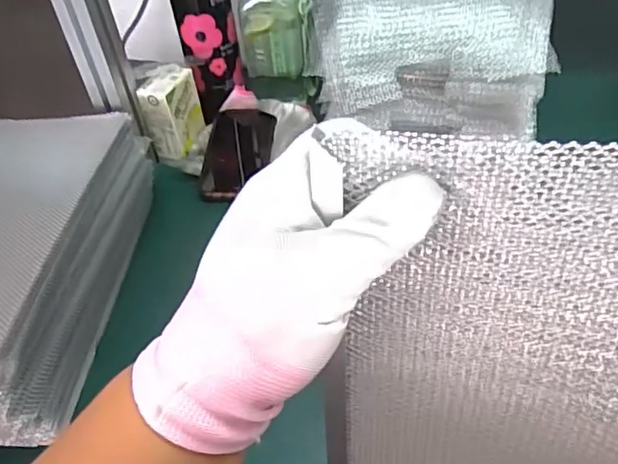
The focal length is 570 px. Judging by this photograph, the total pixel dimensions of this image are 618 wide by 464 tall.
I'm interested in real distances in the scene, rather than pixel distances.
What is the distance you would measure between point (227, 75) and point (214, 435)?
653mm

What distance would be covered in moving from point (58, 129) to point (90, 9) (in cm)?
17.3

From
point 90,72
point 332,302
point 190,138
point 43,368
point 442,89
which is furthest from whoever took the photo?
point 190,138

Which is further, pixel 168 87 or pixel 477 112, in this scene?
pixel 168 87

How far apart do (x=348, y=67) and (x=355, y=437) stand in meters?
0.357

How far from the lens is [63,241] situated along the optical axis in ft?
1.736

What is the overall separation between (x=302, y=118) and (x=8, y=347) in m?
0.449

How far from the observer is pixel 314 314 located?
0.191 metres

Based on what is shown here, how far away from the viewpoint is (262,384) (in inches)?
8.06

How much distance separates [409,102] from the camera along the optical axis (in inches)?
23.99

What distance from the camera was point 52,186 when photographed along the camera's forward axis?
71.9 centimetres

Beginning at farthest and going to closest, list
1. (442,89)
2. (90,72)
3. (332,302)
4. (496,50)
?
(90,72) → (442,89) → (496,50) → (332,302)

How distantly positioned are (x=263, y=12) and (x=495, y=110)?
358 mm

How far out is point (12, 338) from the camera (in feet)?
1.466

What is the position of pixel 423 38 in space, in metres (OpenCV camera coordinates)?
(0.109, -0.183, 0.557)

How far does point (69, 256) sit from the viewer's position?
53.3cm

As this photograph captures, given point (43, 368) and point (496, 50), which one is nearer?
point (43, 368)

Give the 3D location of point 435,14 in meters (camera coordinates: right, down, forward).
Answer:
(0.123, -0.209, 0.571)

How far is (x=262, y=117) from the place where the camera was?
802 millimetres

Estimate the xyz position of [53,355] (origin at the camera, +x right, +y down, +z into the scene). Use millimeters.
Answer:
(-221, 108, 488)

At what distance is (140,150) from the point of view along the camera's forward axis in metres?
0.666

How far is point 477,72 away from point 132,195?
38.3cm
